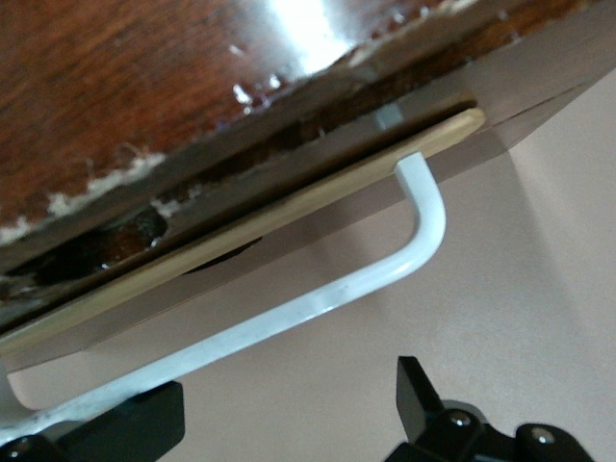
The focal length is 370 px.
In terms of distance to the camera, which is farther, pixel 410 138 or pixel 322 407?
pixel 322 407

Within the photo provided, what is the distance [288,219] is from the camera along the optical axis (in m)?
0.113

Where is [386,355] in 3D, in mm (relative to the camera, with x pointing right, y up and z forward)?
(51, -82, 253)

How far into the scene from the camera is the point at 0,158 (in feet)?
0.199

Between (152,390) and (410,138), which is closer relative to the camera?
(410,138)

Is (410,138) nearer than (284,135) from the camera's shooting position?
No

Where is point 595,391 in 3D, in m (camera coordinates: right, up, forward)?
(0.179, -0.098, 0.233)

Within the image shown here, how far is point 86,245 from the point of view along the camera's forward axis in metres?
0.077

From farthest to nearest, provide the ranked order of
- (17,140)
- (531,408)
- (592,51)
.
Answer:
(531,408) > (592,51) > (17,140)

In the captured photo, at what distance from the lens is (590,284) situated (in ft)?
0.779

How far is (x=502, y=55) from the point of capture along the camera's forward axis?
7.1cm

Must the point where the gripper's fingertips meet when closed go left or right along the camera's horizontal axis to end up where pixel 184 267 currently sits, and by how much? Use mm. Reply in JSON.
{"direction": "left", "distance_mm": 28}

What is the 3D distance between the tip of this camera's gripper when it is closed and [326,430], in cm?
11.8

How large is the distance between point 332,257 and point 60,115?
0.214 metres

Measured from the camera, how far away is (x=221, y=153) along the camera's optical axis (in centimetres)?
6.4

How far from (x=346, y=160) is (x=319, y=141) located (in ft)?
0.079

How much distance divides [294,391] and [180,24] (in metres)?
0.247

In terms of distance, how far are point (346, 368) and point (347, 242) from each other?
0.285 ft

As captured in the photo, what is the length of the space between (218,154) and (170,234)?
38 mm

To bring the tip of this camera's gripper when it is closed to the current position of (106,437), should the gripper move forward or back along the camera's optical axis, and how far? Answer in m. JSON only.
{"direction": "back", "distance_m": 0.063}

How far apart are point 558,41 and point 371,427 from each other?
9.60 inches

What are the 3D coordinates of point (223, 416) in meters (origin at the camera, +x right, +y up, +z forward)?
(-0.063, -0.130, 0.266)

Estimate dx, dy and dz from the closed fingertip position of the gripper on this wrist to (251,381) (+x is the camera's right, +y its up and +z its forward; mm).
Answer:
(-32, -42, 101)

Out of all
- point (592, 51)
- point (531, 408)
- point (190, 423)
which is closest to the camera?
point (592, 51)

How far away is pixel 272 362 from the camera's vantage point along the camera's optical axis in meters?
0.264

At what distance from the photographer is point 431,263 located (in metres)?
0.253

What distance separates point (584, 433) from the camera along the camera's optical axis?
9.13 inches
